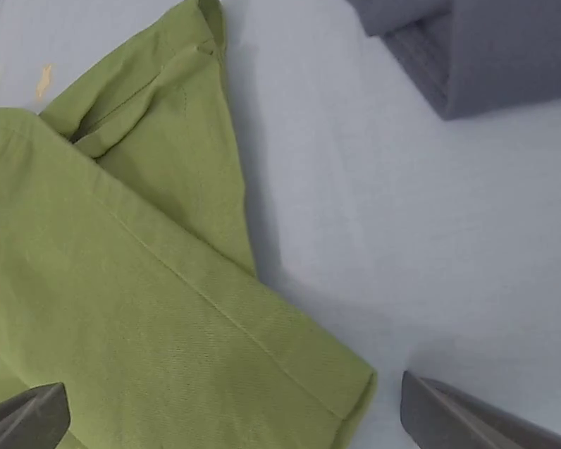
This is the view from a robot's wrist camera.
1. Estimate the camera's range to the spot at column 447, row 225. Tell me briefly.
Depth: 0.093 meters.
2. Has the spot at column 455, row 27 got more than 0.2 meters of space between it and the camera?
no
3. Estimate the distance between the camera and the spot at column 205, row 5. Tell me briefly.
Close to 0.137 meters.
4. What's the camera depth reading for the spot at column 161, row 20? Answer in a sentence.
Its depth is about 0.146 meters.
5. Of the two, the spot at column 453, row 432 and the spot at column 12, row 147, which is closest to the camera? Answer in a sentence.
That's the spot at column 453, row 432.
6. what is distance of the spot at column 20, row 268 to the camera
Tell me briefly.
Roughly 0.171 meters from the viewpoint.
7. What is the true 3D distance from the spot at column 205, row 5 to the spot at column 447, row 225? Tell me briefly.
Around 0.126 meters.
